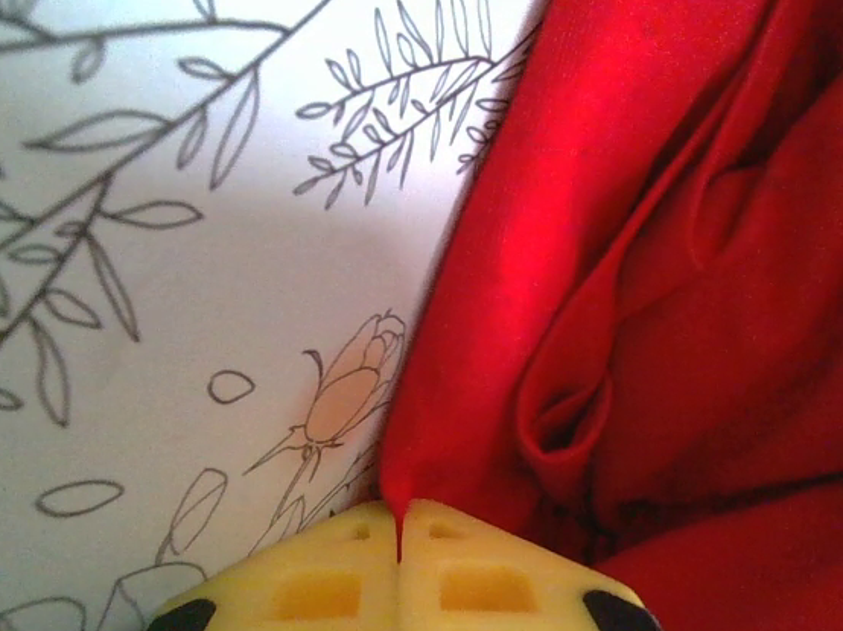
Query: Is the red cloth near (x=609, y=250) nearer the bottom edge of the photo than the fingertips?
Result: No
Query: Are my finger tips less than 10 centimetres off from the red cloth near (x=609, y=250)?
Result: Yes
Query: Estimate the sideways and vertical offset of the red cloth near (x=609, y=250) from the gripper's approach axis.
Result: 3.4 centimetres right; 3.9 centimetres up
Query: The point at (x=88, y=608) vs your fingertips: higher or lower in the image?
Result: Lower
